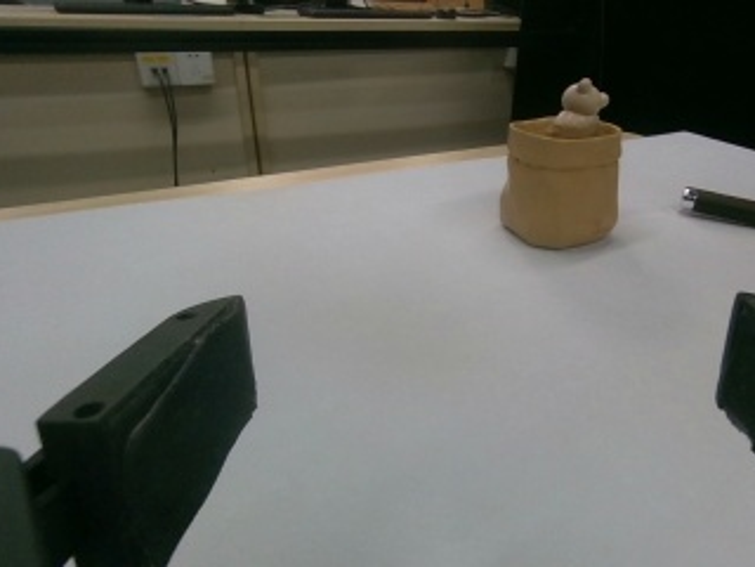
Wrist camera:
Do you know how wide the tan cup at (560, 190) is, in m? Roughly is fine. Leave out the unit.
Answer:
0.07
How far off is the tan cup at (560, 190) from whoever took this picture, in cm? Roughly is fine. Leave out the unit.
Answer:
34
